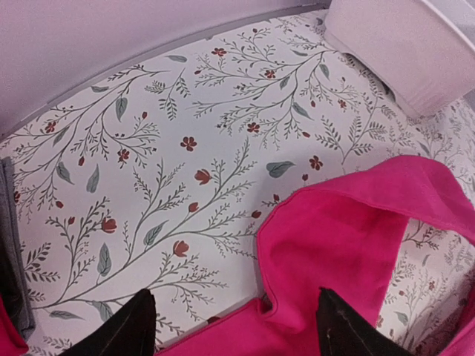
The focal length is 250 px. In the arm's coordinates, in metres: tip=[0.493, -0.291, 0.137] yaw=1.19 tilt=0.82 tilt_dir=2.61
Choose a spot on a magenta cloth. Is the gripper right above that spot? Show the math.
Magenta cloth: pixel (334, 236)
Spot straight below the gripper: (212, 282)
Gap right in the image ≈ 0.122 m
Gap up in the image ≈ 0.040 m
Image right, in the arm's axes = (cos(yaw), sin(yaw)) = (cos(1.19), sin(1.19)) = (0.372, 0.928)
Image up, in the arm's axes = (-sin(yaw), cos(yaw)) = (-0.928, 0.372)
Move = gap right × image right + gap up × image up = 0.122 × (0.372, 0.928) + 0.040 × (-0.928, 0.372) = (0.008, 0.128) m
Goal = tip + move = (0.493, -0.291) + (0.008, 0.128) = (0.501, -0.163) m
Length of the move = √(0.008² + 0.128²) = 0.128 m
Lined up (within 0.02 m)? 0.128 ≥ 0.02, so no
